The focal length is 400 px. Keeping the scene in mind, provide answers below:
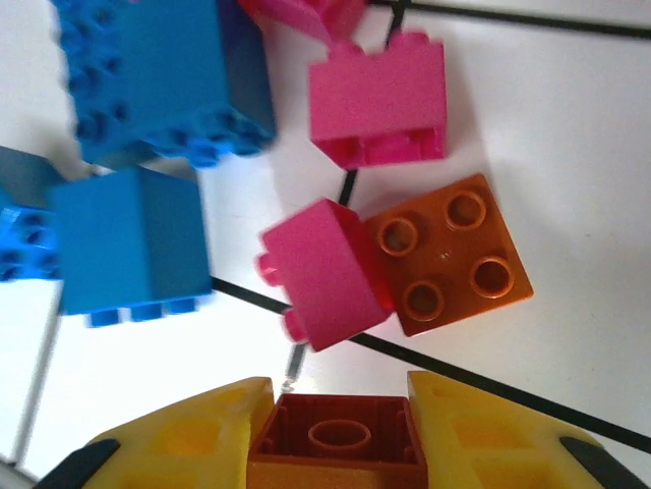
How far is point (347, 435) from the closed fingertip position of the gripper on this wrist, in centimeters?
1.2

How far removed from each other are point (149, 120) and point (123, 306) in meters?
0.051

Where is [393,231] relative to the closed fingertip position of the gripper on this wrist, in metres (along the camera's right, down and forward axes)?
(0.014, -0.039, 0.005)

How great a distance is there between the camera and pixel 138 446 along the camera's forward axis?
63mm

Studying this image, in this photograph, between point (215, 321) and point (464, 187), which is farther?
point (215, 321)

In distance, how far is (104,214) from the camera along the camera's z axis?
112 millimetres

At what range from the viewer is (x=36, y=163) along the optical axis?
0.152 metres

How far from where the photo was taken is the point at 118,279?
0.109 meters

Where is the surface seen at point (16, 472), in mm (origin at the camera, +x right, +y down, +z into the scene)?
(-122, 88, 158)

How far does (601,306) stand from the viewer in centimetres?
10.2

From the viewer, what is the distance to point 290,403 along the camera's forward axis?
9.0 centimetres

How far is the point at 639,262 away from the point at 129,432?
4.71 inches

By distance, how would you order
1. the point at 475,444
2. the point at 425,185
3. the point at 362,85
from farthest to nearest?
the point at 425,185, the point at 362,85, the point at 475,444

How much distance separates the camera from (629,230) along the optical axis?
0.332 ft

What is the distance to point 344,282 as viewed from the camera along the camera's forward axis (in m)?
0.091

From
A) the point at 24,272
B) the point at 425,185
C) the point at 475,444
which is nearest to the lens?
the point at 475,444

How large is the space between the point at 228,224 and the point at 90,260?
4.2 centimetres

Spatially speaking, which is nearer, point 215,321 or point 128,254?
point 128,254

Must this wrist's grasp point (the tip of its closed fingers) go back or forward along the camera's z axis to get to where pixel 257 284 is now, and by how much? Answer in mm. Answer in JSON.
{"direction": "forward", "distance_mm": 38}

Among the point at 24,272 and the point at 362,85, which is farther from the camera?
the point at 24,272

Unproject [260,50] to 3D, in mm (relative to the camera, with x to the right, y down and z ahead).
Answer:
(-21, -63, 128)

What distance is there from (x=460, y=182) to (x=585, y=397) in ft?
0.212

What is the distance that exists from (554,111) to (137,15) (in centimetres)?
11.7

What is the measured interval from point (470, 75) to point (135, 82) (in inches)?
3.70

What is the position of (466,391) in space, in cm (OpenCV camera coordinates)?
(2.8, 2.8, 7.9)

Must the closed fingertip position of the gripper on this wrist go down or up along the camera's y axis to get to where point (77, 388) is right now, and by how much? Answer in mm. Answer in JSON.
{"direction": "down", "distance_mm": 19}

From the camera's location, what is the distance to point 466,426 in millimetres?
68
